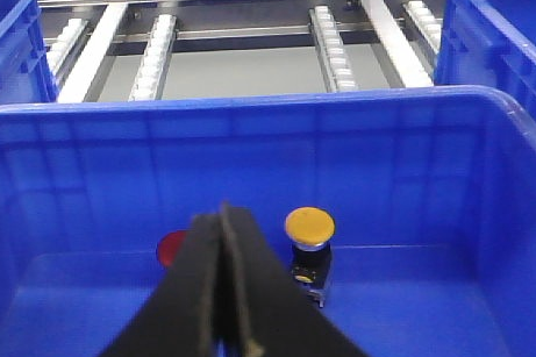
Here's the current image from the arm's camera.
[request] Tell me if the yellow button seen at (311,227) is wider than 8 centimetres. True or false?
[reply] false
